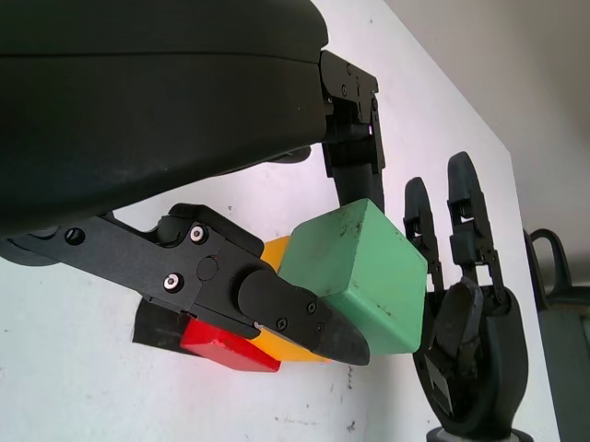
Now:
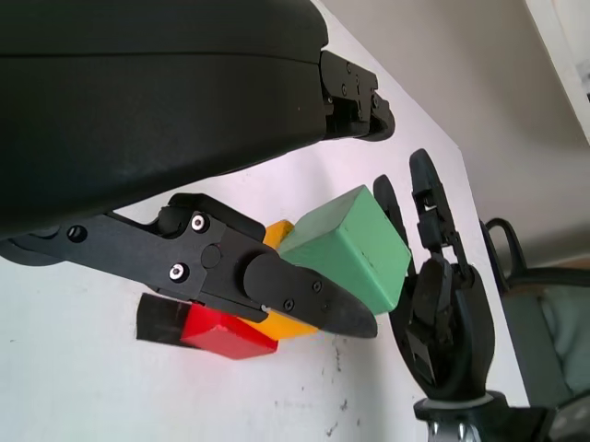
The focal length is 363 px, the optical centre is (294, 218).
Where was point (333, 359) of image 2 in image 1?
[344, 376]
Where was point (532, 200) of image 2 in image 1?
[585, 214]
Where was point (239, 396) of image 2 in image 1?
[238, 409]
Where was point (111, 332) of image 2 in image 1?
[106, 334]
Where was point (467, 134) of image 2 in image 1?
[520, 138]
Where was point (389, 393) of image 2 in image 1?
[402, 415]
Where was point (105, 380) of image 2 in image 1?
[95, 384]
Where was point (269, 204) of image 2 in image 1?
[292, 204]
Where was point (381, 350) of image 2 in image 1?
[397, 369]
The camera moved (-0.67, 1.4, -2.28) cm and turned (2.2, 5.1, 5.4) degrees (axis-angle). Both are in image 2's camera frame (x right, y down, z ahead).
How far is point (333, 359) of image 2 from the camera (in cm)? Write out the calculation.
Match in image 1: (344, 376)
Lens distortion: small
Corrected for the turn = (344, 376) rotated by (-2.2, -5.1, -5.4) degrees = (327, 387)
Shift in y = 387 - 359 = 28 px
Pixels from centre = 387 - 218 = 169 px
Depth = (focal length * move down - pixels from centre * move ahead) / shift = (363 * 1.4 - 169 * (-2.28)) / 28 = (508.2 - (-385.32)) / 28 = 893.52 / 28 = 31.9 cm
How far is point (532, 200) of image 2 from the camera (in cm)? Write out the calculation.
Match in image 1: (585, 214)
Lens distortion: small
Corrected for the turn = (585, 214) rotated by (-2.2, -5.1, -5.4) degrees = (534, 204)
Shift in y = 204 - 200 = 4 px, too small to triangulate
Depth ~ 113.7 cm
